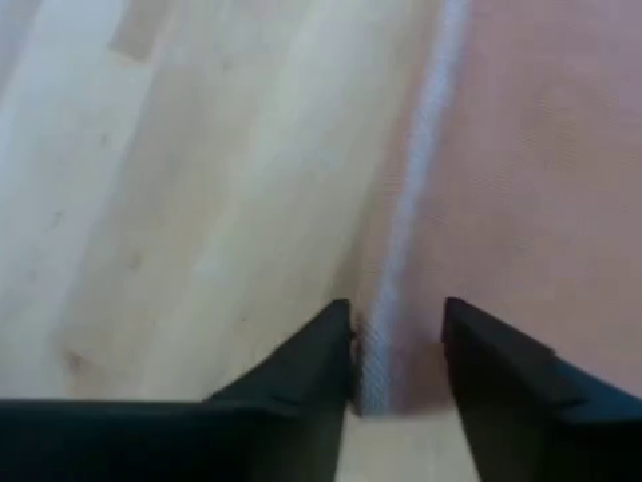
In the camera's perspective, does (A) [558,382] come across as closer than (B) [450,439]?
Yes

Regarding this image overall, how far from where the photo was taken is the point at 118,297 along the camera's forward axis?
0.15m

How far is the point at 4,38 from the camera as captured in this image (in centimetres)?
16.0

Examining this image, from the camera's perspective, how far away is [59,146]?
0.516 ft

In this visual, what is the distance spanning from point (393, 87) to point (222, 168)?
62mm

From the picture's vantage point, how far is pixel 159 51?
151mm

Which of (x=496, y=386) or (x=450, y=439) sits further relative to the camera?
(x=450, y=439)

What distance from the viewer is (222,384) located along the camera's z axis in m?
0.15

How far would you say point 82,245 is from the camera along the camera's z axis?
0.513ft

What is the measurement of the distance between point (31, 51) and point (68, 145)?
0.04m

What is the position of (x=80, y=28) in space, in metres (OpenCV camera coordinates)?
(-0.084, -0.074, 0.156)

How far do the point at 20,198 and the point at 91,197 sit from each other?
2.8 cm

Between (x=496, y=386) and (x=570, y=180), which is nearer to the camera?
(x=496, y=386)

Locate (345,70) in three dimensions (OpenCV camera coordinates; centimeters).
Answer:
(0.8, -5.5, 14.1)

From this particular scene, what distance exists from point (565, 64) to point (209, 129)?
116 millimetres

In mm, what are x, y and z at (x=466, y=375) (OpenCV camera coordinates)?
(29, 27, 84)

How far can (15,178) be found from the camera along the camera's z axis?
0.16m

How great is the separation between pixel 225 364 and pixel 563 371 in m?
0.11

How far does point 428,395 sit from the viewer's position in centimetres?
13.5

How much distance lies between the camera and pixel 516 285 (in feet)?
0.43

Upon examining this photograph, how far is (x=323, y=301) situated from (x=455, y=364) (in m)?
0.06
